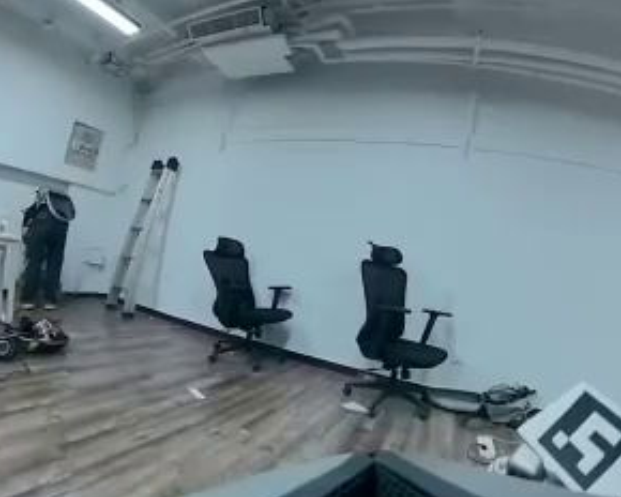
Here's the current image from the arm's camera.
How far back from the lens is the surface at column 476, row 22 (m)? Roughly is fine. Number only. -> 2.5
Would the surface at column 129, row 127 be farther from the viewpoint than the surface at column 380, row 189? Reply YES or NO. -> YES
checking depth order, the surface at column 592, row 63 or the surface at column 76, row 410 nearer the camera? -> surface at column 76, row 410
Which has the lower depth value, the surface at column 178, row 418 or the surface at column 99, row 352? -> surface at column 178, row 418
